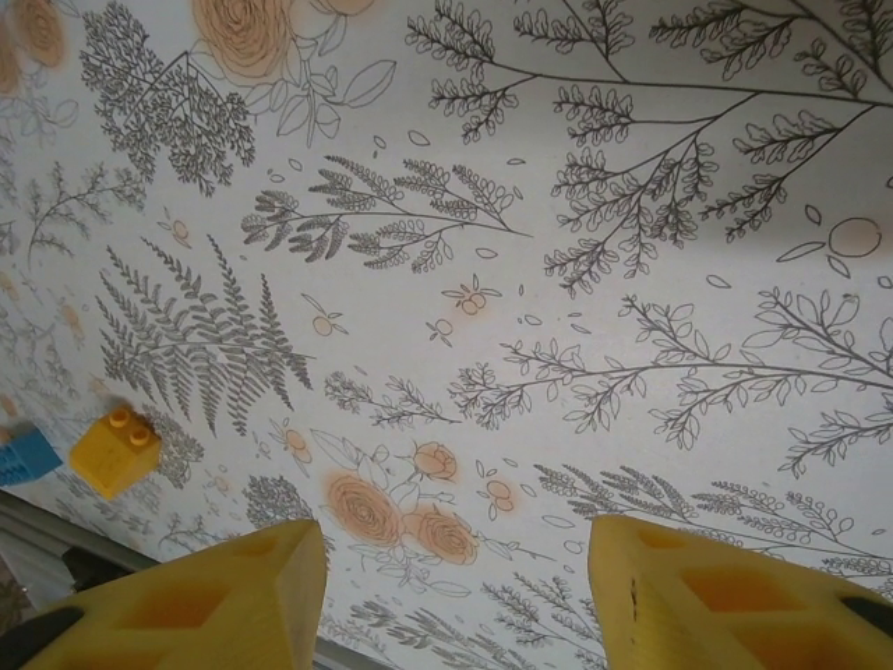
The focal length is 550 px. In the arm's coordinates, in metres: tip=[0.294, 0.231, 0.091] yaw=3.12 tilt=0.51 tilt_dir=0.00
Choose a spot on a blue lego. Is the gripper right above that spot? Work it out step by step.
Blue lego: at (21, 457)
Going straight down, the gripper lands at: (588, 352)
Error right in the picture ≈ -0.380 m
Error up in the picture ≈ -0.161 m
Picture right, in the arm's axes = (cos(yaw), sin(yaw)) = (cos(3.12), sin(3.12)) = (-1.000, 0.022)
Picture up, in the arm's axes = (-sin(yaw), cos(yaw)) = (-0.022, -1.000)
Move = error right · picture right + error up · picture up = -0.380 · (-1.000, 0.022) + (-0.161) · (-0.022, -1.000) = (0.384, 0.153) m
Target = tip + move = (0.294, 0.231) + (0.384, 0.153) = (0.678, 0.384) m
Length of the move = √(0.384² + 0.153²) = 0.413 m
Lined up (within 0.02 m)? 0.413 ≥ 0.02, so no
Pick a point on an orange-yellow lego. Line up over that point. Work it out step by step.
Orange-yellow lego: at (115, 450)
Going straight down, the gripper lands at: (588, 352)
Error right in the picture ≈ -0.242 m
Error up in the picture ≈ -0.106 m
Picture right, in the arm's axes = (cos(yaw), sin(yaw)) = (cos(3.12), sin(3.12)) = (-1.000, 0.022)
Picture up, in the arm's axes = (-sin(yaw), cos(yaw)) = (-0.022, -1.000)
Move = error right · picture right + error up · picture up = -0.242 · (-1.000, 0.022) + (-0.106) · (-0.022, -1.000) = (0.244, 0.101) m
Target = tip + move = (0.294, 0.231) + (0.244, 0.101) = (0.538, 0.332) m
Length of the move = √(0.244² + 0.101²) = 0.264 m
Lined up before the move (within 0.02 m)? 0.264 ≥ 0.02, so no
